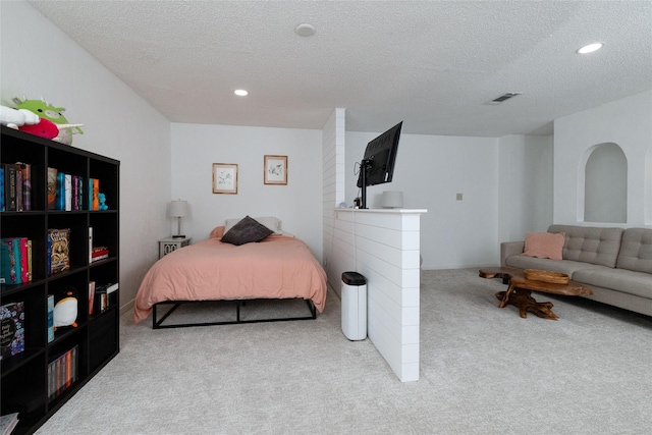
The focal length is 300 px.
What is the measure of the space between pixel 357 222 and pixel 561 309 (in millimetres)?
2467

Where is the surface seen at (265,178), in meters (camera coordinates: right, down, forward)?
(-0.96, -0.61, 4.68)

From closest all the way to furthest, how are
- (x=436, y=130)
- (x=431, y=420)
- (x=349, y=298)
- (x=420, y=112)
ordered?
(x=431, y=420) < (x=349, y=298) < (x=420, y=112) < (x=436, y=130)

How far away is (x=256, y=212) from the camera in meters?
4.69

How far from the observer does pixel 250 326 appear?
2.67 meters

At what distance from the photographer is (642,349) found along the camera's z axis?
2.23m

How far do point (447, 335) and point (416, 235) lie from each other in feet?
3.98

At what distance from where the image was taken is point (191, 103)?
355cm

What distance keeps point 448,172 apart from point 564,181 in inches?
65.7

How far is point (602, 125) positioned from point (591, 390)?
11.4 ft

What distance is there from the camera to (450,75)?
2803mm

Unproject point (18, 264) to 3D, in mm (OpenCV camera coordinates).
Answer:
(-1449, 221, 1393)

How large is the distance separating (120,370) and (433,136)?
5.28 metres

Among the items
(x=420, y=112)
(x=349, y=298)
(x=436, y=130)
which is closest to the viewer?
(x=349, y=298)

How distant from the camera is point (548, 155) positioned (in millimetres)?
5301

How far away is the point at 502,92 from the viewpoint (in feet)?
10.6

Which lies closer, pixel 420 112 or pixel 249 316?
pixel 249 316

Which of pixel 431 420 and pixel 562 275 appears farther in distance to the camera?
pixel 562 275

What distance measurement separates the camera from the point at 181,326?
8.61ft

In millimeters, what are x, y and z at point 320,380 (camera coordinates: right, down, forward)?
(-34, 1001, 1812)

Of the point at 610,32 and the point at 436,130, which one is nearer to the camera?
the point at 610,32

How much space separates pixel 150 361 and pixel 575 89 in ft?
15.3

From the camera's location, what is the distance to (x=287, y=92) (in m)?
3.18
